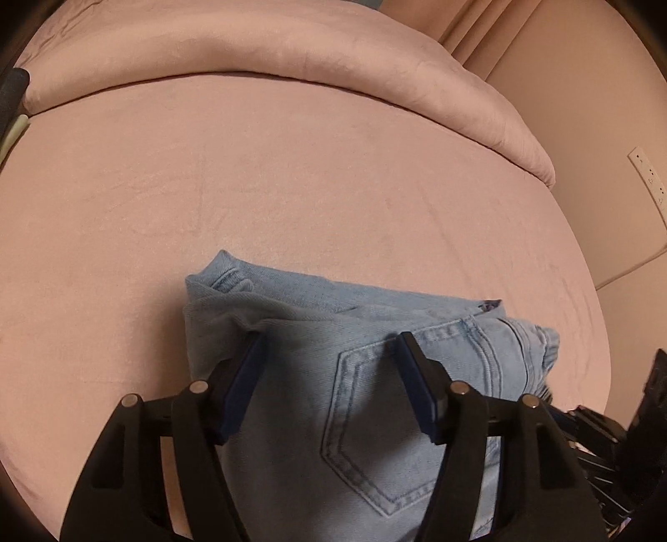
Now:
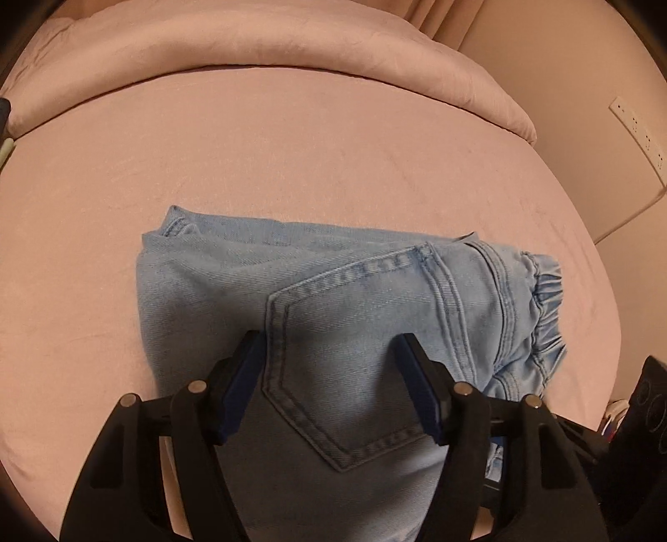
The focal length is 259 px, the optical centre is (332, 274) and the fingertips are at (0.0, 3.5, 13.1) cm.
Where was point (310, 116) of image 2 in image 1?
[355, 153]
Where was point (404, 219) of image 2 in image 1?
[441, 282]
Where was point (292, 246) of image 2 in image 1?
[344, 313]
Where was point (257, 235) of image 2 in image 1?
[307, 295]
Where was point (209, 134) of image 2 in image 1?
[251, 160]
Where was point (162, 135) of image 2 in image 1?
[198, 151]
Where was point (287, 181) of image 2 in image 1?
[335, 230]
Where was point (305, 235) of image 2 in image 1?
[354, 299]
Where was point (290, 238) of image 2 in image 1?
[340, 302]
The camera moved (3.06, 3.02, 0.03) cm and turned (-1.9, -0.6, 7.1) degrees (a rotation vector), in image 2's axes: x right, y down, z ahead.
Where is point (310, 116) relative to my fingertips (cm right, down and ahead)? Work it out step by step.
Same point in image 1: (355, 153)
Lens distortion: too large to triangulate
Depth by eye ≈ 20.7 cm
Right of the camera ≈ -2.1 cm
Down from the camera ≈ -14.5 cm
Offset = (right, down, depth) - fingertips = (-2.1, -14.5, 20.7) - (0.0, 3.5, 13.1) = (-2.1, -18.0, 7.6) cm
Between the fingers? no
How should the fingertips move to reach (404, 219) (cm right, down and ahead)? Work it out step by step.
Same point in image 1: (441, 282)
Lens distortion: small
Corrected for the turn = (441, 282) rotated by (1.9, 0.6, -7.1) degrees = (444, 260)
Parallax in y = 260 - 219 = 41 px
Pixels from centre = 260 - 274 = -14 px
Depth = (focal length · move down - pixels from centre · move ahead) / parallax = (259 · 3.02 - (-14) · 0.03) / 41 = (782.18 - (-0.42)) / 41 = 782.6 / 41 = 19.1 cm
Right of the camera ≈ 5.6 cm
Down from the camera ≈ -4.2 cm
Offset = (right, down, depth) - fingertips = (5.6, -4.2, 19.1) - (0.0, 3.5, 13.1) = (5.6, -7.7, 6.0) cm
Between the fingers? no
